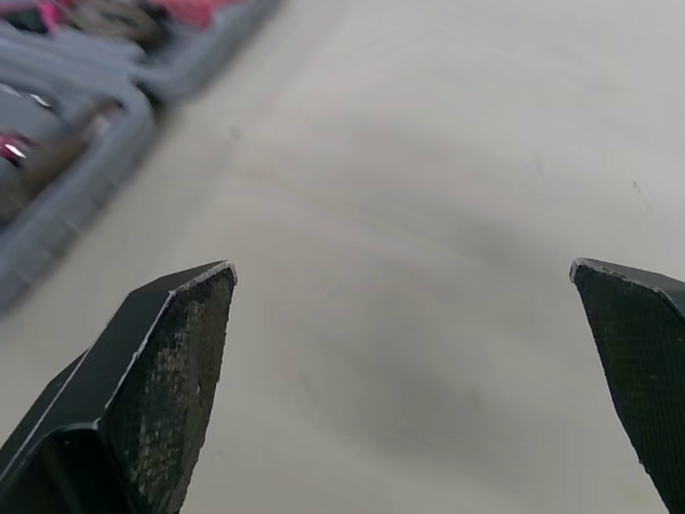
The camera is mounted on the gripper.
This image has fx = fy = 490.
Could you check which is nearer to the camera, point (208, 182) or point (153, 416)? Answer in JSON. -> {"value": "point (153, 416)"}
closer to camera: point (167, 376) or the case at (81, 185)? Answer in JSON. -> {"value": "point (167, 376)"}
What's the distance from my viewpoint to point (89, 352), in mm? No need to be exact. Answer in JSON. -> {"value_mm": 63}
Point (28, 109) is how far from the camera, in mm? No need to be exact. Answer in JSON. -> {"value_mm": 226}
